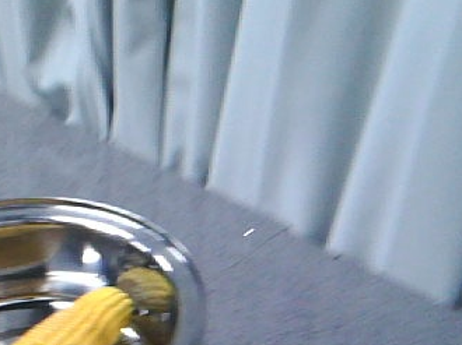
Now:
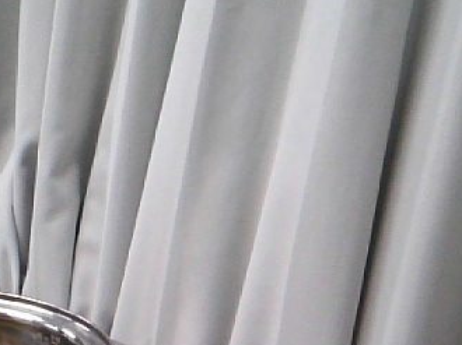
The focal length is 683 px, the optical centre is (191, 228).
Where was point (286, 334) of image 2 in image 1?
[411, 202]
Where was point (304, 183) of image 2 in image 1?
[449, 21]
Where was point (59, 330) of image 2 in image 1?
[144, 249]
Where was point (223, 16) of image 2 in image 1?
out of view
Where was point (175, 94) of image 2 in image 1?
out of view
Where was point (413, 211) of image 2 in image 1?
out of view
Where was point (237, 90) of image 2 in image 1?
out of view
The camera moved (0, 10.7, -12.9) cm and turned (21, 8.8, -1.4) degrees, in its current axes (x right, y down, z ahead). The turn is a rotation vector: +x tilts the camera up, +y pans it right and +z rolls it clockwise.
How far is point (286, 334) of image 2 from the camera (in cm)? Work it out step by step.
Same point in image 1: (411, 202)
Lens distortion: small
Corrected for the turn = (411, 202) rotated by (-21, -8.8, 1.4) degrees = (305, 462)
Shift in y = 462 - 334 = 128 px
Pixels from centre = 462 - 228 = 234 px
Depth = (focal length * move down - pixels from centre * move ahead) / shift = (683 * 10.7 - 234 * (-12.9)) / 128 = (7308.1 - (-3018.6)) / 128 = 10326.7 / 128 = 80.7 cm
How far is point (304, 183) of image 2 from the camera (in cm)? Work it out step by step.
Same point in image 1: (449, 21)
Lens distortion: small
Corrected for the turn = (449, 21) rotated by (-21, -8.8, 1.4) degrees = (328, 286)
Shift in y = 286 - 183 = 103 px
Pixels from centre = 286 - 228 = 58 px
Depth = (focal length * move down - pixels from centre * move ahead) / shift = (683 * 10.7 - 58 * (-12.9)) / 103 = (7308.1 - (-748.2)) / 103 = 8056.3 / 103 = 78.2 cm
